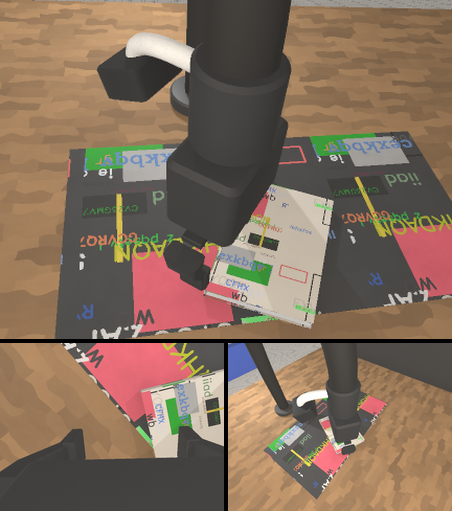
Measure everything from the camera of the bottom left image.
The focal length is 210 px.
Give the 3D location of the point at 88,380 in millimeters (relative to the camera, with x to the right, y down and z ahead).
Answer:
(-29, -58, 272)

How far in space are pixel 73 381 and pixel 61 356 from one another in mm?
32

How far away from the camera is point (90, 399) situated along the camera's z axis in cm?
28.0

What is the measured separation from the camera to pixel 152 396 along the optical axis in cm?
26.0

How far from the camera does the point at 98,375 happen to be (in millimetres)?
269

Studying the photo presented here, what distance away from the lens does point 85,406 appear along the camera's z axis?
11.18 inches

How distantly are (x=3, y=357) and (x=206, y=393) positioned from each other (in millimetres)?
248

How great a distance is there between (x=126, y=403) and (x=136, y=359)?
55 millimetres

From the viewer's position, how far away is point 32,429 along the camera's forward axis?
0.299 metres

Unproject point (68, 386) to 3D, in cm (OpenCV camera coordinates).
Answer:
(-5.4, -5.0, 27.6)

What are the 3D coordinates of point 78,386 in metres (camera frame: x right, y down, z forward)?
(-0.042, -0.051, 0.275)

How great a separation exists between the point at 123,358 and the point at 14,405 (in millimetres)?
154

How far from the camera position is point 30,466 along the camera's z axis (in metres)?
0.079

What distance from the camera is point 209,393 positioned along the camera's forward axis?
25.4 centimetres

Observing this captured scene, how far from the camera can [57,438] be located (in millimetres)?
302

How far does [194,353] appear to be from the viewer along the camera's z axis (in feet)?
0.828
